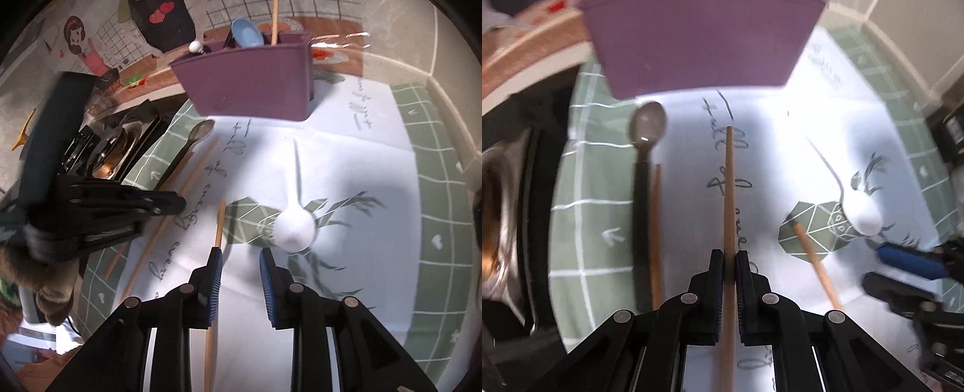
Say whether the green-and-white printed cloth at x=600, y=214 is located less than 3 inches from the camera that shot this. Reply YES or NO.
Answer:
NO
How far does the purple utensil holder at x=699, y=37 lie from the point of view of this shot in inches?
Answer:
5.1 inches
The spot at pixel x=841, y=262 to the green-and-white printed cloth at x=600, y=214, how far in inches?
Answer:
7.2 inches
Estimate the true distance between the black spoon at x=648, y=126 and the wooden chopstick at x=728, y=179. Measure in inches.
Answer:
3.2 inches
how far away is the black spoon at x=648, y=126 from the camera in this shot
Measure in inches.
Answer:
6.4 inches
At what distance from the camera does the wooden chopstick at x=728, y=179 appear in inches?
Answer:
5.8 inches
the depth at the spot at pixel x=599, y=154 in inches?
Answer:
5.7 inches
